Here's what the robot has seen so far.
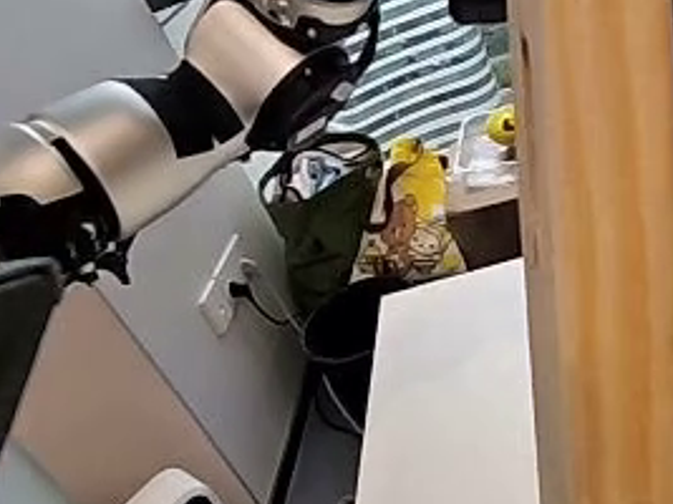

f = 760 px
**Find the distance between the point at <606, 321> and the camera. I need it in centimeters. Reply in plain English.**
Somewhere near 9.9 cm.

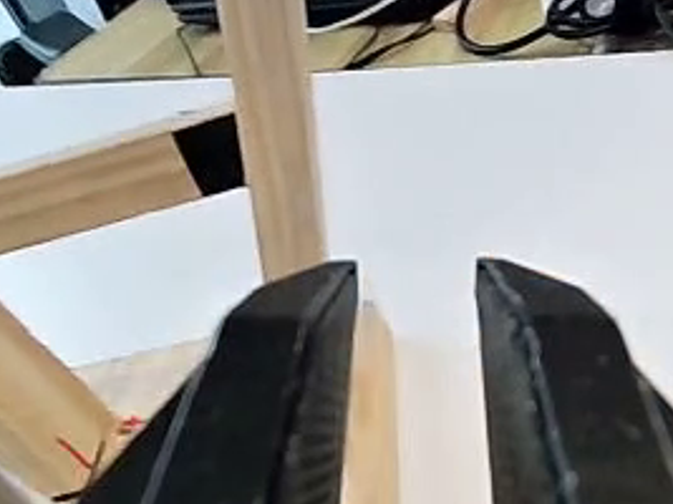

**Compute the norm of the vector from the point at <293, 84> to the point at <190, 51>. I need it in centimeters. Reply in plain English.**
Around 53.0 cm.

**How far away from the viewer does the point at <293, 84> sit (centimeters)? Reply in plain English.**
Roughly 16.6 cm.

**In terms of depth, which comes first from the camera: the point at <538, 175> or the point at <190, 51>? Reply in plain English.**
The point at <538, 175> is closest.

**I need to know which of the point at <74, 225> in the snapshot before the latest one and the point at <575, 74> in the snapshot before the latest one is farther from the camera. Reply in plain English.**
I'd go with the point at <74, 225> in the snapshot before the latest one.

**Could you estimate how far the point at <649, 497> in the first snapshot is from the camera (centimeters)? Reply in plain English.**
10.1 cm from the camera.

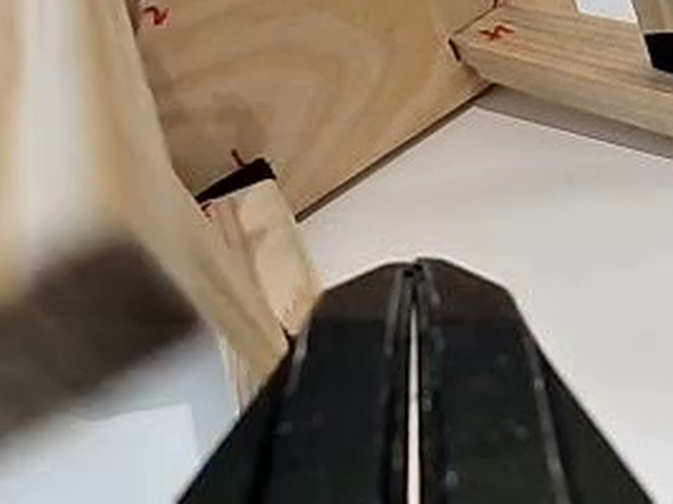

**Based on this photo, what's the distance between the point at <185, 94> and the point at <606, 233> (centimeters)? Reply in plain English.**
Best guess: 16.4 cm.

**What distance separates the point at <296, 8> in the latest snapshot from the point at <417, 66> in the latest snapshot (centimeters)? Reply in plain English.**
The distance is about 5.9 cm.

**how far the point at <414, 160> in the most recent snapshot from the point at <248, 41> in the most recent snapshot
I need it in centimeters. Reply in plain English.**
Straight line: 8.9 cm.

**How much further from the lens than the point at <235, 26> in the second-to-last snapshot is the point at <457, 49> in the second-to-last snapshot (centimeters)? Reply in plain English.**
The point at <457, 49> in the second-to-last snapshot sits 36.1 cm further back.

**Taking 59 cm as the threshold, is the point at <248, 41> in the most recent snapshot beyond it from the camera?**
nope

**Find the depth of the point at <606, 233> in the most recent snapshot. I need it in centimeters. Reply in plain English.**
I'd say 24.9 cm.

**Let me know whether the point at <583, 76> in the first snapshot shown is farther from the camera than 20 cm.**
nope

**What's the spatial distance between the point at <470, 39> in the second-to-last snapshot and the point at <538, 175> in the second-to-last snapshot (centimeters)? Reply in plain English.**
It comes to 17.4 cm.

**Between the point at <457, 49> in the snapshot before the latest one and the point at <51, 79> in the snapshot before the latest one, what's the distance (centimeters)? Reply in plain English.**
About 39.7 cm.

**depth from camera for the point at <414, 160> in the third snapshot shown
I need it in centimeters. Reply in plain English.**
Roughly 33.8 cm from the viewpoint.

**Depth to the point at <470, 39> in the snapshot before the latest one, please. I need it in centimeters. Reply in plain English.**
The camera is 51.4 cm from the point at <470, 39> in the snapshot before the latest one.

